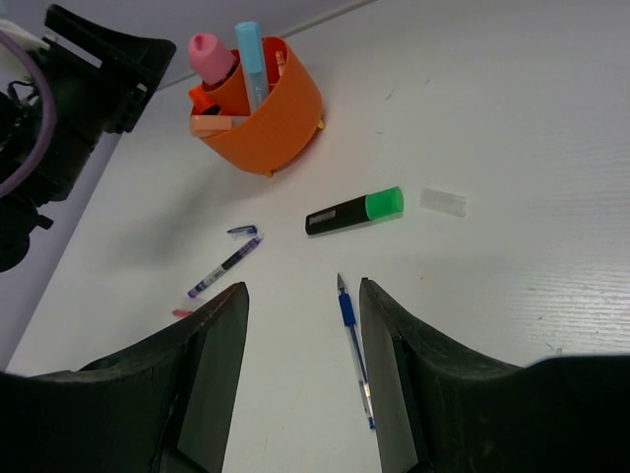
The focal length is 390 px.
**Question:** The round orange plastic cup at (281, 123) to the point at (313, 346), how far?
**Answer:** roughly 23.6 cm

**Question:** What's the distance from my viewpoint to the point at (313, 346)?
**Answer:** roughly 35.2 cm

**Question:** What's the camera depth reading for the point at (221, 96)?
**Answer:** roughly 42.5 cm

**Question:** In this image, which is closer: the round orange plastic cup at (281, 123) or the point at (159, 405)?
**Answer:** the point at (159, 405)

